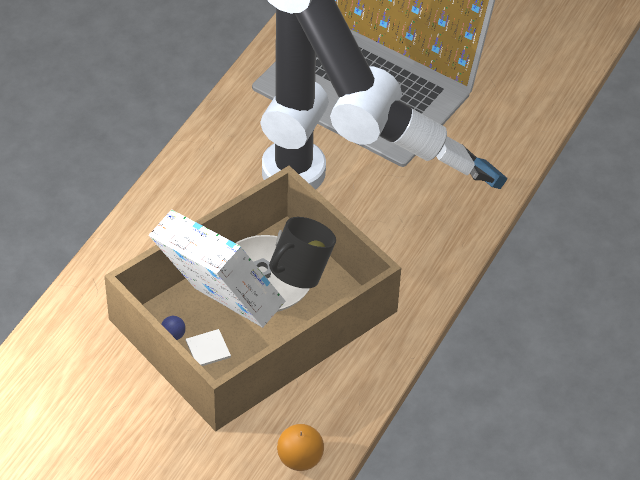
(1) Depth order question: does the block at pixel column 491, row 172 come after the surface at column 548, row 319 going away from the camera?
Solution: no
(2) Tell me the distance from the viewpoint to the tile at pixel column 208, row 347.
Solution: It's about 3.14m away.
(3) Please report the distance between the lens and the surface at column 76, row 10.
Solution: About 4.72m from the camera.
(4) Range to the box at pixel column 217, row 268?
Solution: Depth: 2.96m.
